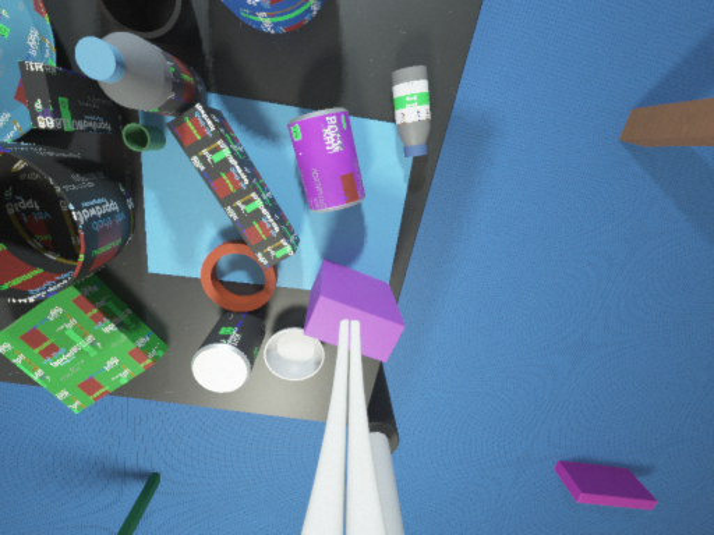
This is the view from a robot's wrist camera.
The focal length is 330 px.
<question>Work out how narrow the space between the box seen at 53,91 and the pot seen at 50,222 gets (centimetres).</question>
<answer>3</answer>
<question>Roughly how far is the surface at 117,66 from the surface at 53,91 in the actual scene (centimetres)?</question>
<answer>11</answer>
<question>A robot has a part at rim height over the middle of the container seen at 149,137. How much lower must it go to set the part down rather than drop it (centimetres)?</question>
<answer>4</answer>
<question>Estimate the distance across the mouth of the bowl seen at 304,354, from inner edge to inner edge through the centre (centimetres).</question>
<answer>9</answer>
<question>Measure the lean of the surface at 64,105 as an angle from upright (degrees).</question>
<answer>0</answer>
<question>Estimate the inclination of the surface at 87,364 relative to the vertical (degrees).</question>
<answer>90</answer>
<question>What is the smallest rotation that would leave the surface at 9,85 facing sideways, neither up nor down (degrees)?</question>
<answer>90</answer>
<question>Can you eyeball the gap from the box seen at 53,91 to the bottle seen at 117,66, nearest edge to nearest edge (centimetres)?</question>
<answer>4</answer>
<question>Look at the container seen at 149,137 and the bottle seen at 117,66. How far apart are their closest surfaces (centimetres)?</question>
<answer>2</answer>
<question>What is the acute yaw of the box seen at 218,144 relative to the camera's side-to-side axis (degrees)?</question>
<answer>62</answer>
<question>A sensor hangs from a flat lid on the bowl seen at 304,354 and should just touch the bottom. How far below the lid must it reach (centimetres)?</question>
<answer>2</answer>
